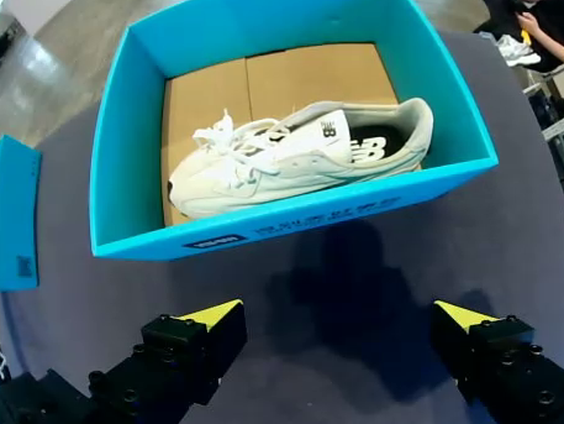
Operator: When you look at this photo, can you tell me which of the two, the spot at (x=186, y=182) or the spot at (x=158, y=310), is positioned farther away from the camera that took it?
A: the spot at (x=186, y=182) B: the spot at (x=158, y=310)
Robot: B
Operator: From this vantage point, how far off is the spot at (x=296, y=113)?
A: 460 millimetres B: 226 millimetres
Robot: B
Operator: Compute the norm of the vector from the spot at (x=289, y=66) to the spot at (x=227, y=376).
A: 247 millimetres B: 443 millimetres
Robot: B
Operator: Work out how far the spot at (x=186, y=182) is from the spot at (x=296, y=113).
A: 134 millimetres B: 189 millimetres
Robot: A
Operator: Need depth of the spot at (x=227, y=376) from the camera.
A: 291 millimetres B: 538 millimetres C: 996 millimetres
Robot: A
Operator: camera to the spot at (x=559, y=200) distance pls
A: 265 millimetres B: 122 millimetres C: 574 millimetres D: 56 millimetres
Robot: A
